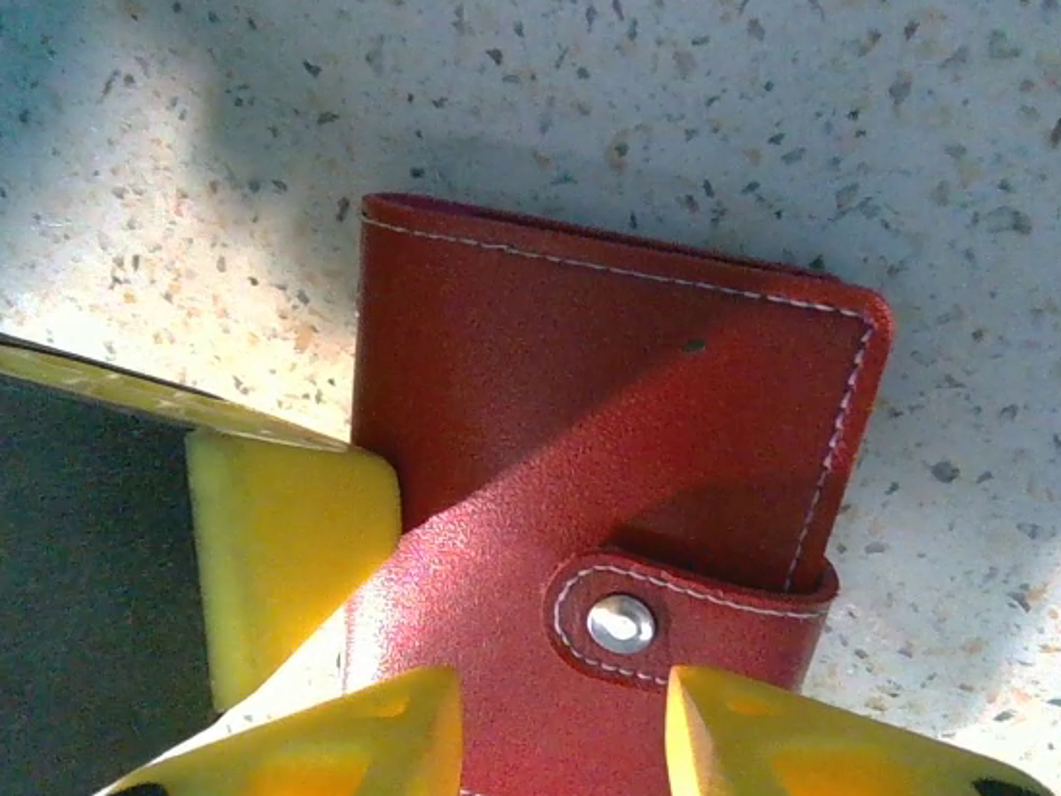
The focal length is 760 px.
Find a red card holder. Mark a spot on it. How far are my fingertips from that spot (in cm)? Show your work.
Where the fingertips would meet: at (562, 704), depth ≈ 9.3 cm
Red card holder: at (607, 414), depth ≈ 10.5 cm
Ahead = object depth − fingertip depth = 10.5 − 9.3 = 1.2 cm
Right of the fingertips ≈ 0.6 cm
Down from the fingertips ≈ -3.6 cm
Distance = √(ahead² + right² + down²) = √(1.2² + 0.6² + (-3.6)²) = 3.8 cm
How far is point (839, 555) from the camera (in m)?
0.122
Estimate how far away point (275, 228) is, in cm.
13.1
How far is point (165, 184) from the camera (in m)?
0.134
